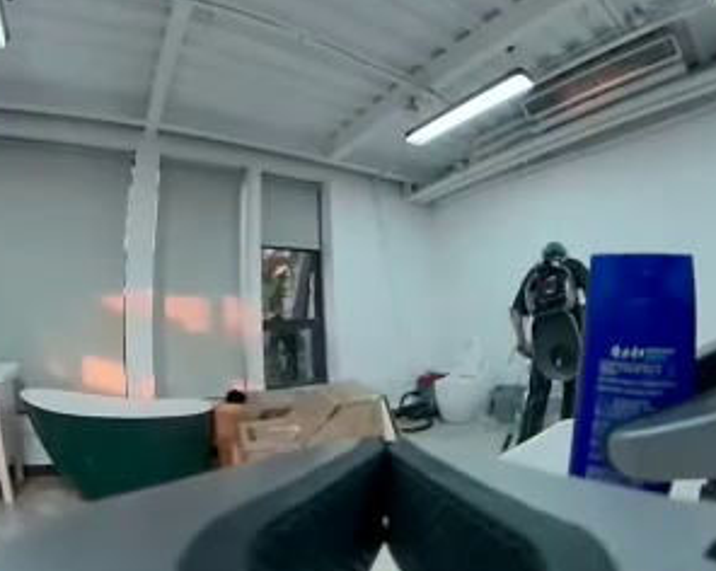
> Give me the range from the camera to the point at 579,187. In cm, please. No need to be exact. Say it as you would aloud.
three hundred two centimetres
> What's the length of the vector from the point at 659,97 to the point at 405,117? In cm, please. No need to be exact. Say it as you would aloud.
two hundred fourteen centimetres
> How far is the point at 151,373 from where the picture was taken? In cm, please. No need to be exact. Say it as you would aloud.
two hundred sixty-seven centimetres
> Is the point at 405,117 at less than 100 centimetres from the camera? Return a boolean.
false
